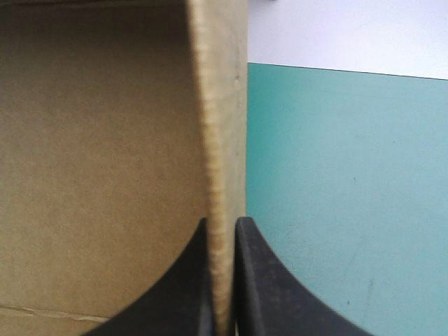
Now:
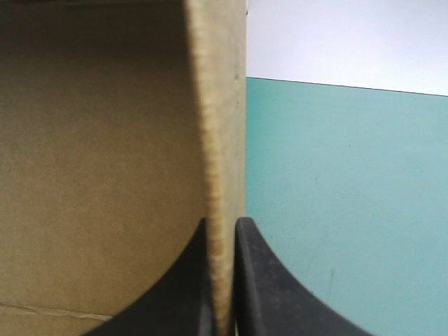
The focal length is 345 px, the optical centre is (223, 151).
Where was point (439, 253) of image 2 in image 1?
out of view
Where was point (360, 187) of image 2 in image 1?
[403, 188]
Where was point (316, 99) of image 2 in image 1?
[353, 89]
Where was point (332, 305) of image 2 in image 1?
[371, 319]
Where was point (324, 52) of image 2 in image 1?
[362, 37]
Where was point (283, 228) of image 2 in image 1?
[317, 232]
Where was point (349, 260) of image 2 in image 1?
[391, 269]
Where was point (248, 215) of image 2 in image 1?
[278, 216]
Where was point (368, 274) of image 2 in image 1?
[413, 286]
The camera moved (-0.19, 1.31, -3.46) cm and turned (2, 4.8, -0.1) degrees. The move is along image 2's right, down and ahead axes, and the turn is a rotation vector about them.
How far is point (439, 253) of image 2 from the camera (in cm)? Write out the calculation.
In image 1: out of view, so can't triangulate
Depth ≈ 46.5 cm
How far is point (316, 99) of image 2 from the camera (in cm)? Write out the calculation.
In image 1: (353, 89)
Lens distortion: small
With the camera's turn undone = (353, 89) rotated by (-2, -4.8, 0.1) degrees = (320, 103)
Parallax in x = 320 - 316 = 4 px, too small to triangulate
Depth ≈ 64.9 cm
